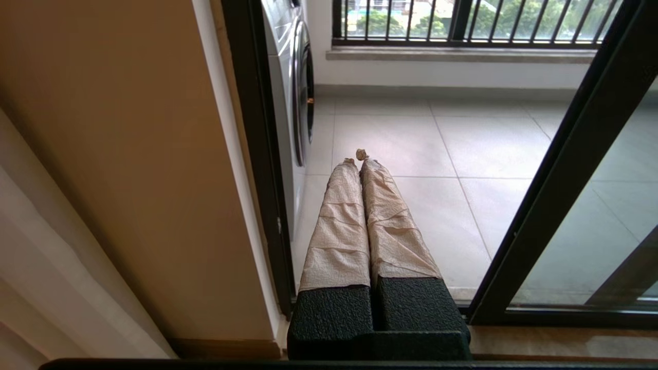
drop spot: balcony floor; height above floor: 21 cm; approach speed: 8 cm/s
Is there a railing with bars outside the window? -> Yes, there is a railing with dark bars.
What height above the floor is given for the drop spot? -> 21 cm
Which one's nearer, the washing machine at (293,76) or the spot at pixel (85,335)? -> the spot at pixel (85,335)
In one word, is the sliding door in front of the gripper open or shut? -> Open
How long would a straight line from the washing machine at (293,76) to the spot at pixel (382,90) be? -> 132.9 cm
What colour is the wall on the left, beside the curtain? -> brownish orange
